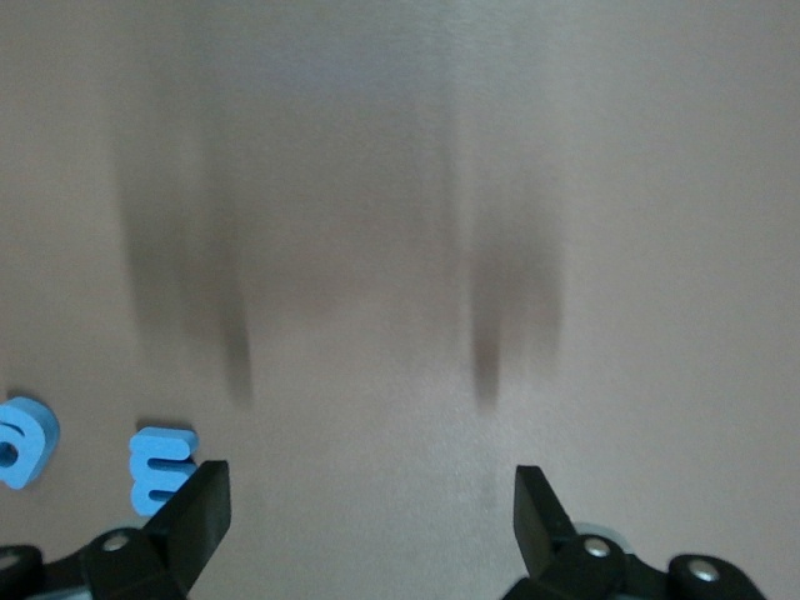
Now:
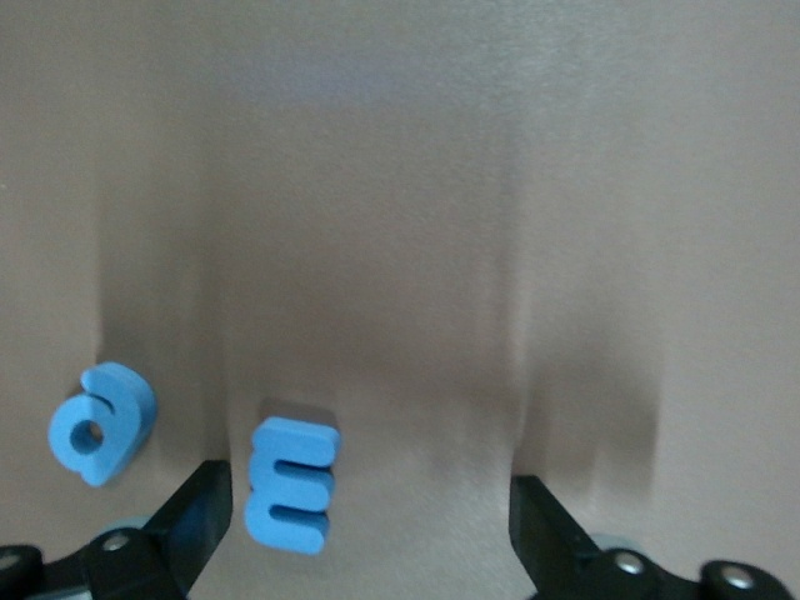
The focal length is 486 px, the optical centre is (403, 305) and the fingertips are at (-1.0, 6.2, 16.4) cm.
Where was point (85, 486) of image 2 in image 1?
[11, 490]
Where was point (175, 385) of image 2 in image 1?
[71, 410]
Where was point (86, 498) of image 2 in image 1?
[14, 498]
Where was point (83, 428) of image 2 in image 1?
[3, 447]
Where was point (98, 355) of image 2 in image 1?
[8, 392]
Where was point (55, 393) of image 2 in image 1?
out of view
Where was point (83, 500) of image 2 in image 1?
[11, 500]
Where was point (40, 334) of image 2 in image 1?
out of view
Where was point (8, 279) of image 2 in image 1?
out of view
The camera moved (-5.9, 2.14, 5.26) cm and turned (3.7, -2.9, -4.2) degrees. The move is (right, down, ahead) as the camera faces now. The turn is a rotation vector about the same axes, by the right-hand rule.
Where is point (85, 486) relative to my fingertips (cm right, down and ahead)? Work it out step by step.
In image 1: (11, 490)
Lens distortion: small
With the camera's turn undone = (11, 490) rotated by (-3.7, 2.9, 4.2) degrees = (28, 490)
Parallax in x = 28 - 85 = -57 px
Pixels from centre = 28 - 403 = -375 px
Depth = (focal length * move right - pixels from centre * move ahead) / parallax = (486 * (-5.9) - (-375) * 5.26) / (-57) = (-2867.4 - (-1972.5)) / (-57) = -894.9 / (-57) = 15.7 cm
Right of the camera ≈ -10.4 cm
Down from the camera ≈ 6.0 cm
From the fingertips = (right, down, depth) - fingertips = (-10.4, 6.0, 15.7) - (-1.0, 6.2, 16.4) = (-9.4, -0.2, -0.7) cm
Would closing now pinch that exact spot? no
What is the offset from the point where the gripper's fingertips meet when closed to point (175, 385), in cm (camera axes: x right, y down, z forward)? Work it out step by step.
In image 1: (71, 410)
Lens distortion: small
With the camera's turn undone = (71, 410) rotated by (-3.7, 2.9, 4.2) degrees = (94, 416)
Parallax in x = 94 - 175 = -81 px
Pixels from centre = 94 - 403 = -309 px
Depth = (focal length * move right - pixels from centre * move ahead) / parallax = (486 * (-5.9) - (-309) * 5.26) / (-81) = (-2867.4 - (-1625.34)) / (-81) = -1242.06 / (-81) = 15.3 cm
Right of the camera = (x - centre x) * depth / focal length = (175 - 403) * 15.3 / 486 = -7.2 cm
Down from the camera = (y - centre y) * depth / focal length = (385 - 305) * 15.3 / 486 = 2.5 cm
From the fingertips = (right, down, depth) - fingertips = (-7.2, 2.5, 15.3) - (-1.0, 6.2, 16.4) = (-6.2, -3.7, -1.1) cm
Would closing now pinch that exact spot? no
